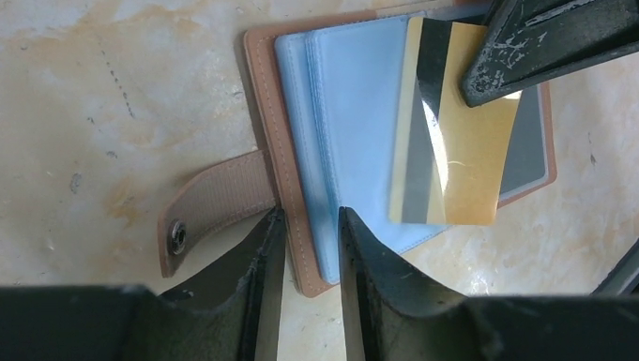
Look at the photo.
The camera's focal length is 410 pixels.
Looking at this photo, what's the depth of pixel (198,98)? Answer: around 13.4 centimetres
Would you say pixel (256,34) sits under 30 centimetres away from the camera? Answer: yes
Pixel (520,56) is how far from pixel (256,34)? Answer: around 10.3 centimetres
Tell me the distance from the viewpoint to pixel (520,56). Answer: around 15.9 centimetres
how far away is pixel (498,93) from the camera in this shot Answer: around 16.4 centimetres
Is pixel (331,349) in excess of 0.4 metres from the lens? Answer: no
